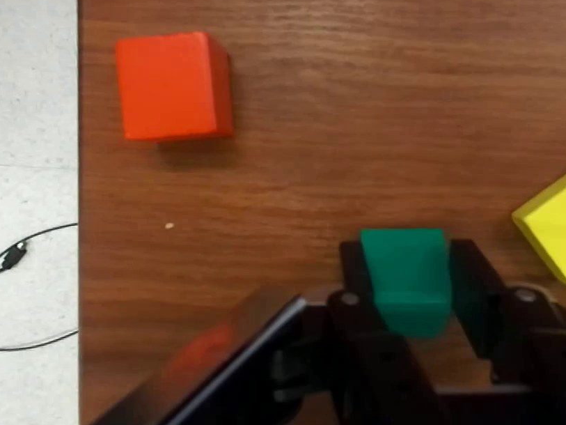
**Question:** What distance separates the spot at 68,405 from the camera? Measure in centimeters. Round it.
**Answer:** That's 102 cm.

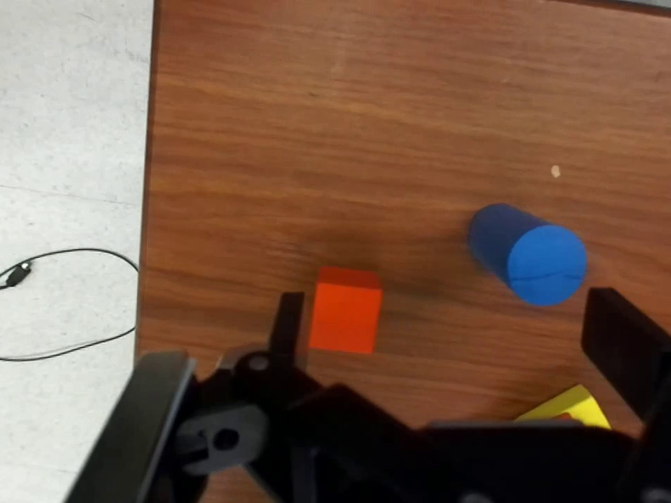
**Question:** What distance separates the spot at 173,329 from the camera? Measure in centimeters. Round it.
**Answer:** That's 26 cm.

